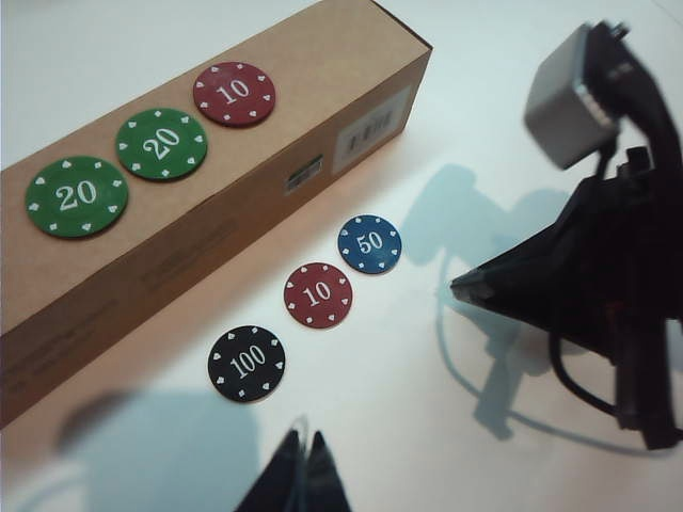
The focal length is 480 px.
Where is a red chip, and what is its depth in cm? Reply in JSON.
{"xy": [233, 91], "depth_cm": 23.3}
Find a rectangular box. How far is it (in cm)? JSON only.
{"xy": [345, 64], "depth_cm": 25.6}
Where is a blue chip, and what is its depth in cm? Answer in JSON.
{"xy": [368, 242], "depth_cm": 28.8}
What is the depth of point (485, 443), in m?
0.252
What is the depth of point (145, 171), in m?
0.208
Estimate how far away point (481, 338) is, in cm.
27.6
